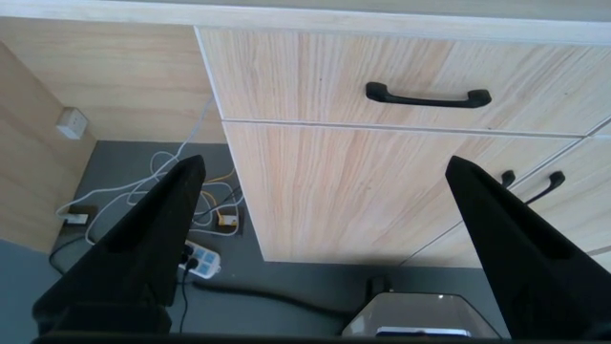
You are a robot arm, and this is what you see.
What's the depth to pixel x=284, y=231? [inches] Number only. 27.9
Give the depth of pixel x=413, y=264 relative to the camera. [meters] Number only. 0.965
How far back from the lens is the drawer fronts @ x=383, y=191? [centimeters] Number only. 53.6
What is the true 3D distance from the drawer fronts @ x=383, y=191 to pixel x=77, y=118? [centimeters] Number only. 100.6
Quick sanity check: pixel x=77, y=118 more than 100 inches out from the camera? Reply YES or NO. NO.
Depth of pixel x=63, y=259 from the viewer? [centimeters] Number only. 94.8
